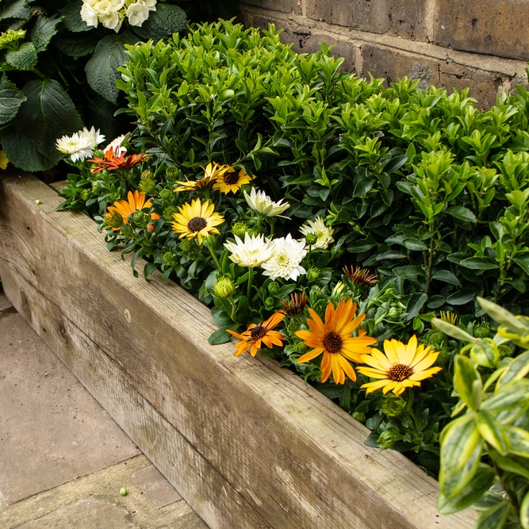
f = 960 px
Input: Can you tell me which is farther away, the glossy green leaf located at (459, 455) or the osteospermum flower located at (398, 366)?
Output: osteospermum flower
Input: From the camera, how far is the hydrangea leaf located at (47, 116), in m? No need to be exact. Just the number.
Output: 1.29
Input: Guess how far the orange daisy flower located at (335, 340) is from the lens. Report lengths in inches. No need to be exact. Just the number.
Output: 31
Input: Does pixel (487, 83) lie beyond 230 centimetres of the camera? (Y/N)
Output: N
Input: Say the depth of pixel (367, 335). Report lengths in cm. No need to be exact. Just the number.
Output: 81
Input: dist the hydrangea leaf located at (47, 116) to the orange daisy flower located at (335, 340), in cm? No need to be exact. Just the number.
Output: 67
